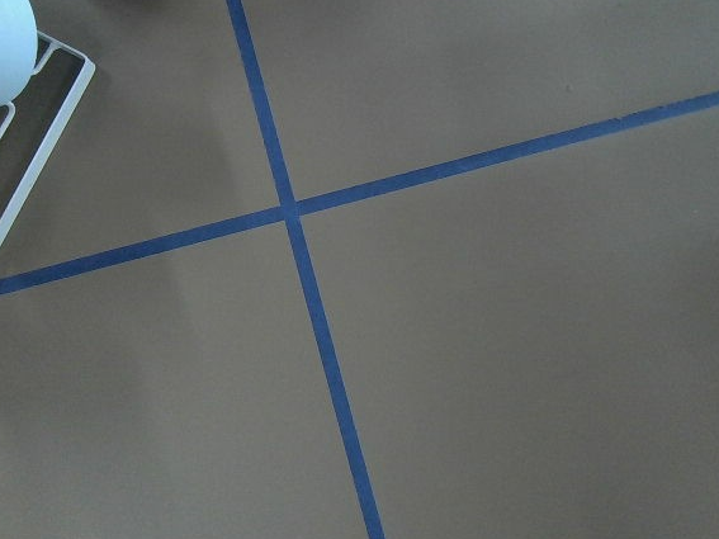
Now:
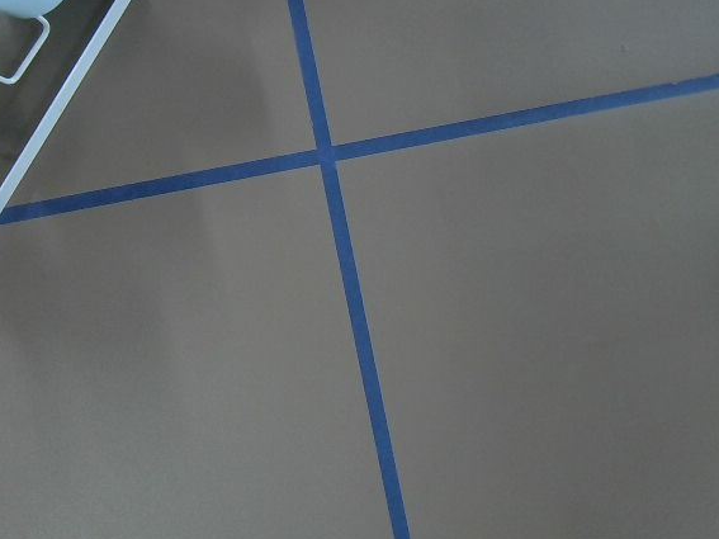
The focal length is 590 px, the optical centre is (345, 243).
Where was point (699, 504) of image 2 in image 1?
[677, 524]
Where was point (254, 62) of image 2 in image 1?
[214, 127]
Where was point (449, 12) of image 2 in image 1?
[399, 65]
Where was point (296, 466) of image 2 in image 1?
[280, 516]
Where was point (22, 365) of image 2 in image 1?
[6, 437]
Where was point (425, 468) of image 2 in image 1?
[407, 509]
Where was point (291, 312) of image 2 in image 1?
[265, 366]
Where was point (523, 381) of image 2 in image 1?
[495, 416]
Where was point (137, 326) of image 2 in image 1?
[116, 390]
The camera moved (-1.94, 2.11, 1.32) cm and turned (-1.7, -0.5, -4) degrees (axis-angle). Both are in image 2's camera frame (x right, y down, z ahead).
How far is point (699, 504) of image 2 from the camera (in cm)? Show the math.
Same point in image 1: (677, 524)
Lens distortion: small
Without the rotation = (677, 524) rotated by (1.7, 0.5, 4) degrees = (659, 526)
Parallax in x = 659 − 699 = -40 px
Pixels from centre = 659 − 345 = 314 px
Depth = (focal length × move right − pixels from centre × move ahead) / parallax = (590 × (-1.94) − 314 × 1.32) / (-40) = (-1144.6 − 414.48) / (-40) = -1559.08 / (-40) = 39.0 cm
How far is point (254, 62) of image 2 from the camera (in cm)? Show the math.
Same point in image 1: (214, 127)
Lens distortion: small
Without the rotation = (214, 127) rotated by (1.7, 0.5, 4) degrees = (228, 100)
Parallax in y = 100 − 62 = 38 px
Pixels from centre = 100 − 243 = -143 px
Depth = (focal length × move down − pixels from centre × move ahead) / parallax = (590 × 2.11 − (-143) × 1.32) / 38 = (1244.9 − (-188.76)) / 38 = 1433.66 / 38 = 37.7 cm
